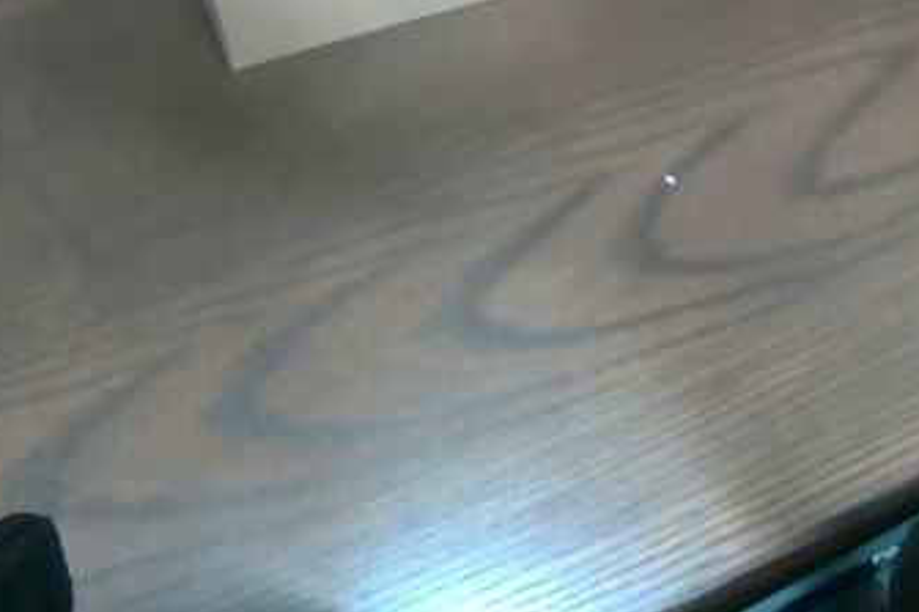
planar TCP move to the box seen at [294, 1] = Left by 2.9 in / up by 0.0 in.
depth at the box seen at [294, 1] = 14.9 in.
